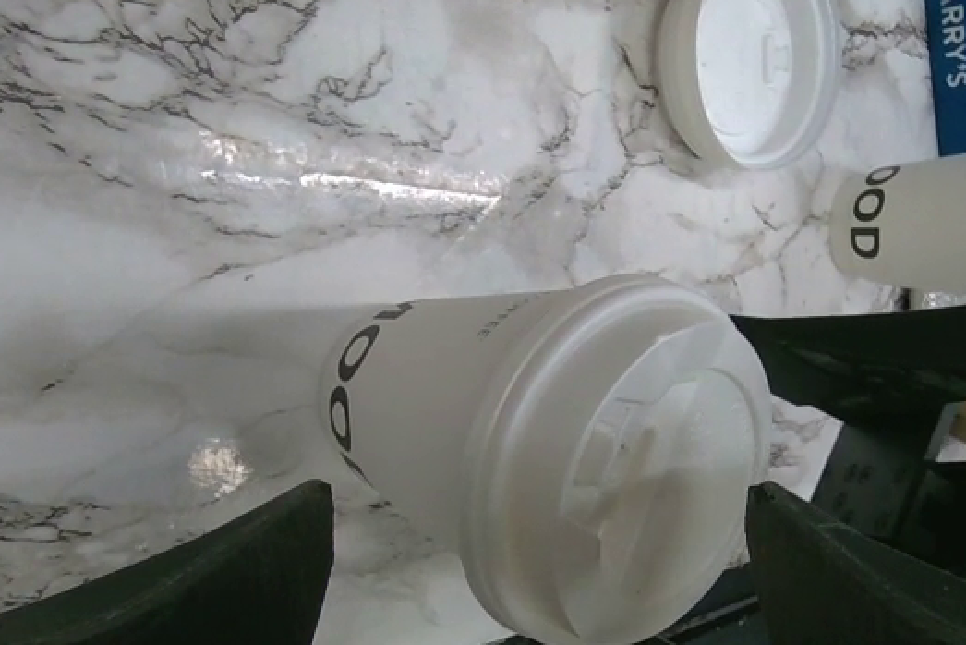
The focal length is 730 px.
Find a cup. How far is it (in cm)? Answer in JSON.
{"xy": [575, 435], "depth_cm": 13.6}
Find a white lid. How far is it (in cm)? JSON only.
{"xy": [747, 54], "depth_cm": 30.7}
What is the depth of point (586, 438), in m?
0.137
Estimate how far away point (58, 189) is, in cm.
17.9
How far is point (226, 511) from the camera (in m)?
0.220
